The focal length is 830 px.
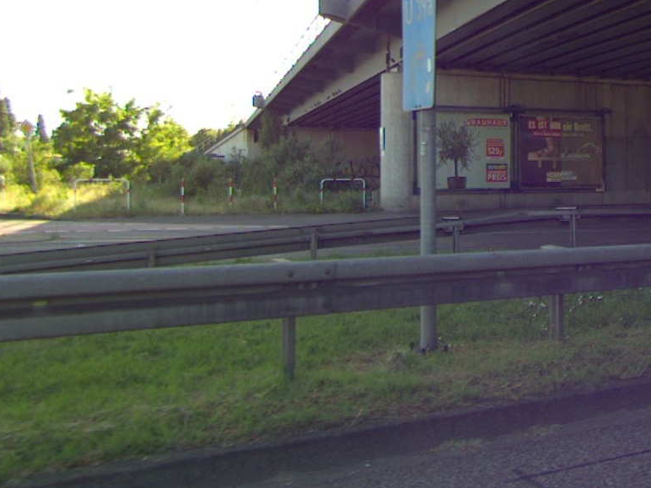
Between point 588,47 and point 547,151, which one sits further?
point 547,151

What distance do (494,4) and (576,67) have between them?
12.8 metres

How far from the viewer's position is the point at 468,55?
27.5m

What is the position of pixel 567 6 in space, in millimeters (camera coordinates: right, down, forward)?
(5694, -5385, 18690)

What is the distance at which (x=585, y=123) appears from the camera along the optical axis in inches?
1158

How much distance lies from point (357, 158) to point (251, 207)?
1780 inches

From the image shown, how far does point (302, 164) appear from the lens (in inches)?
1440

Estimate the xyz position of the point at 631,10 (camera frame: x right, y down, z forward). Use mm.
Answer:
(7195, -5294, 18431)

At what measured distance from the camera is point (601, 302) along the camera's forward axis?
7434 millimetres

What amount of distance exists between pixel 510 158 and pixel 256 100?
4263cm

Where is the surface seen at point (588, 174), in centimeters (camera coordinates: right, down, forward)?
(970, -242, 2959)

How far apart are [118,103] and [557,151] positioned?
32.3 metres

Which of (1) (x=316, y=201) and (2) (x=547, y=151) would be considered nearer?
(1) (x=316, y=201)

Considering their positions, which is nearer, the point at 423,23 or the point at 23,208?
the point at 423,23

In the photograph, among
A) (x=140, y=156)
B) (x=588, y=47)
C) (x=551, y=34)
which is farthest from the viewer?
(x=140, y=156)

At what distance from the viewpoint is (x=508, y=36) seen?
23.3 m

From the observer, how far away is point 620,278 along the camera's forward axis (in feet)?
18.6

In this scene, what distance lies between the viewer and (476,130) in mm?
28190

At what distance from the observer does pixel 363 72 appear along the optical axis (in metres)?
33.7

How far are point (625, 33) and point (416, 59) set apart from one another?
1841 cm

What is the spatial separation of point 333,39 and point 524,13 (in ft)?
48.1

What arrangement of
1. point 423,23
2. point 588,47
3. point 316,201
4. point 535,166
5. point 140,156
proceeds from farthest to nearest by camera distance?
point 140,156 → point 535,166 → point 316,201 → point 588,47 → point 423,23

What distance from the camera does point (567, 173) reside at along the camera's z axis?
29.4 metres
